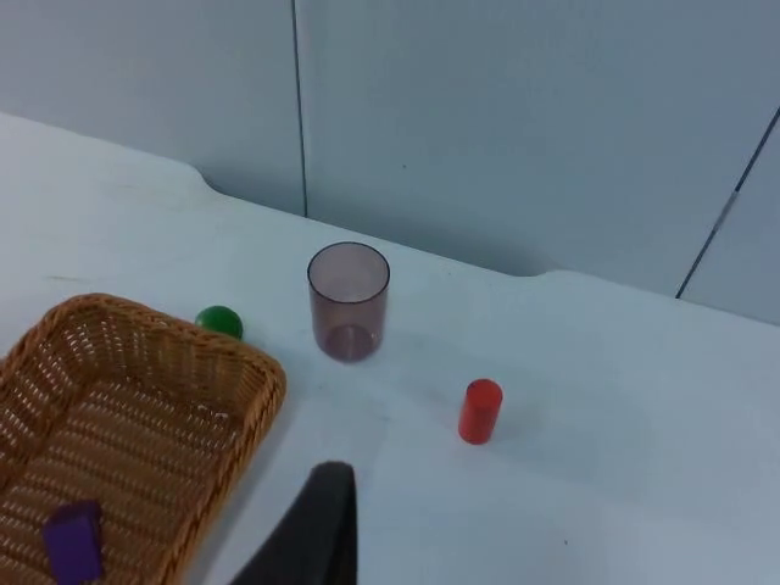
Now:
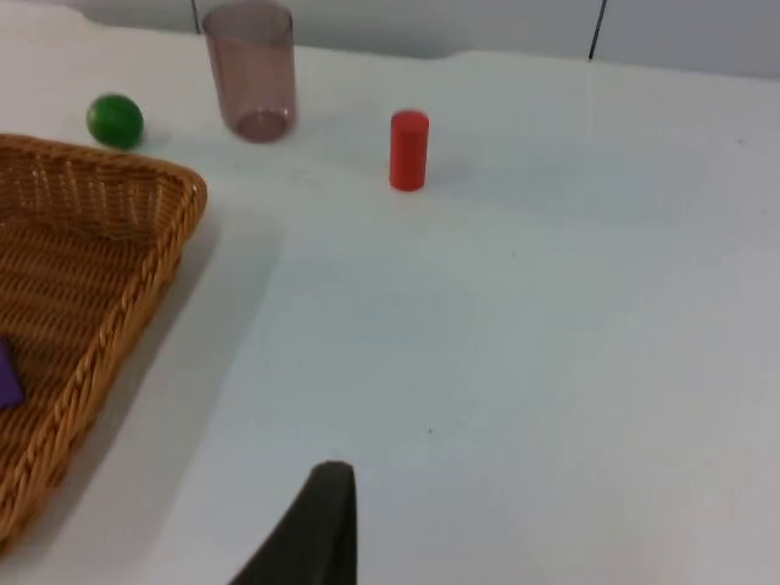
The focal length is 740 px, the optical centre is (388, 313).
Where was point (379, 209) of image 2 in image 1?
[443, 461]
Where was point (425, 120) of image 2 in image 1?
[499, 391]
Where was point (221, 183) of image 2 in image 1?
[302, 405]
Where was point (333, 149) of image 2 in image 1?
[410, 378]
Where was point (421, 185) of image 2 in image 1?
[485, 441]
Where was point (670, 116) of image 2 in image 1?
[747, 386]
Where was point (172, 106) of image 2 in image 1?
[271, 304]
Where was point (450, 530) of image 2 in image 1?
out of view
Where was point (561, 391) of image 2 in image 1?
out of view
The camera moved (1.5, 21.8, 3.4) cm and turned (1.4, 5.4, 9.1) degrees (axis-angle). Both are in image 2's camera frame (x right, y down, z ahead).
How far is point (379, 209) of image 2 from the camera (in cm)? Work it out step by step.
In image 1: (443, 461)
Lens distortion: small
With the camera's turn undone = (443, 461) rotated by (-1.4, -5.4, -9.1) degrees = (398, 474)
Shift in y = 474 − 209 = 265 px
Pixels from centre = 474 − 313 = 161 px
Depth = (focal length × move down − pixels from centre × move ahead) ÷ shift = (740 × 21.8 − 161 × 3.4) ÷ 265 = (16132 − 547.4) ÷ 265 = 15584.6 ÷ 265 = 58.8 cm
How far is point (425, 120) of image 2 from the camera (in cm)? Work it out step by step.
In image 1: (499, 391)
Lens distortion: small
With the camera's turn undone = (499, 391) rotated by (-1.4, -5.4, -9.1) degrees = (441, 395)
Shift in y = 395 − 120 = 275 px
Pixels from centre = 395 − 313 = 82 px
Depth = (focal length × move down − pixels from centre × move ahead) ÷ shift = (740 × 21.8 − 82 × 3.4) ÷ 275 = (16132 − 278.8) ÷ 275 = 15853.2 ÷ 275 = 57.6 cm
